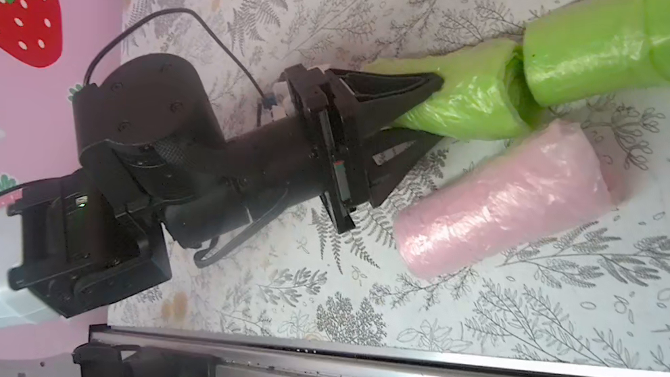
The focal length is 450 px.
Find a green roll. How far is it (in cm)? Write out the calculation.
Location: (470, 93)
Endpoints: (446, 54), (461, 140)
Apparent size = sqrt((461 - 446)^2 + (140 - 54)^2) = 87 px
Real size: about 5.7 cm
Depth = focal length * real size / apparent size = 450 * 5.7 / 87 = 29.5 cm
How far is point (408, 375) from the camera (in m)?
0.36
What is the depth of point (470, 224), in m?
0.30
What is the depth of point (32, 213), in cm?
25.9
